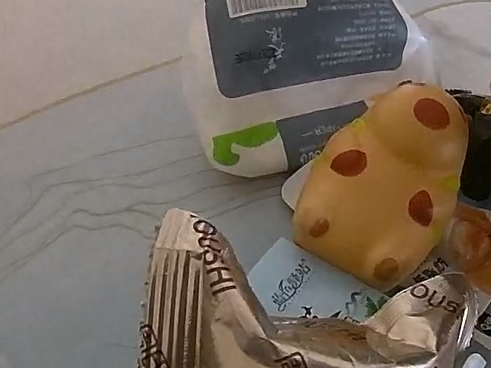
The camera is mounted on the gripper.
Would a robot be mistaken if it reported that the spotted yellow toy at (384, 176) appears left of the white tissue pack at (306, 63) in the camera image?
[a] yes
[b] no
[a] yes

If tape were laid horizontally from the left edge of the picture, which would it reach using less tape, the white tissue pack at (306, 63) or the spotted yellow toy at (384, 176)?
[a] the white tissue pack
[b] the spotted yellow toy
[a] the white tissue pack

